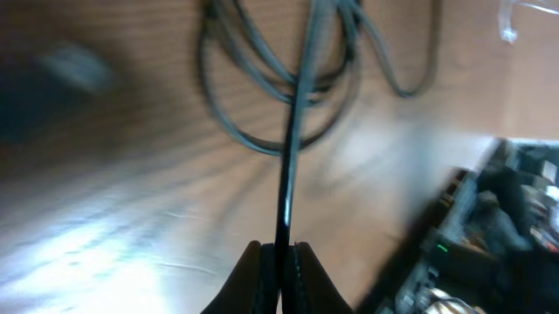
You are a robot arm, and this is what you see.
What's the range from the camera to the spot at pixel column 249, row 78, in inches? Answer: 6.4 inches
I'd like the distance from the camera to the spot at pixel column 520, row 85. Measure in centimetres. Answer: 65.4 centimetres
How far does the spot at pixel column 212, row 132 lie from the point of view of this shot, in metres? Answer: 0.151 metres
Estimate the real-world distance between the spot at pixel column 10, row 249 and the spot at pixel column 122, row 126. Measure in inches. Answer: 2.3 inches
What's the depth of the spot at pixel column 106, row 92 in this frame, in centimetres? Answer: 11.5 centimetres
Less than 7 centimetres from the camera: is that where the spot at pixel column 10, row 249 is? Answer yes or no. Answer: no
